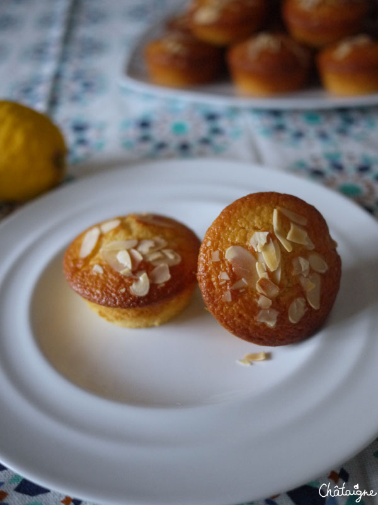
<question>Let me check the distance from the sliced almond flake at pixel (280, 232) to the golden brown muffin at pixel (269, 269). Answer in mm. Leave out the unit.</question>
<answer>17</answer>
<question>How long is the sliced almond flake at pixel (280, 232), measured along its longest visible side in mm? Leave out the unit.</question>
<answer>20</answer>
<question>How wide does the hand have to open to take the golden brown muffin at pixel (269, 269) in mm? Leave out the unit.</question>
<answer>68</answer>
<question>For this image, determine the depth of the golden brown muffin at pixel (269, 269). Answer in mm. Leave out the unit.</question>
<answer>328</answer>
